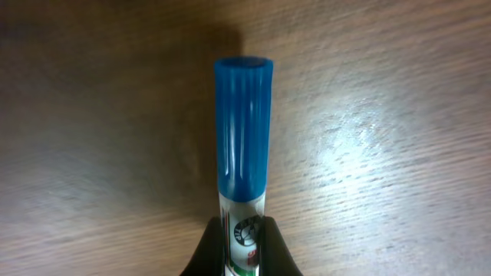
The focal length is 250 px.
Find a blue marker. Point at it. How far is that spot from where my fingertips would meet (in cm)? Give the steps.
Where the fingertips would meet: at (242, 228), depth ≈ 9.5 cm
Blue marker: at (242, 72), depth ≈ 6.1 cm
Forward = object depth - fingertip depth = 6.1 - 9.5 = -3.4 cm
Right of the fingertips ≈ 0.0 cm
Down from the fingertips ≈ -5.1 cm
Distance = √(forward² + right² + down²) = √((-3.4)² + 0.0² + (-5.1)²) = 6.1 cm
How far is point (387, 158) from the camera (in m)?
0.092
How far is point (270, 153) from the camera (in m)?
0.089
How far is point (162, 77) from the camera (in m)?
0.075
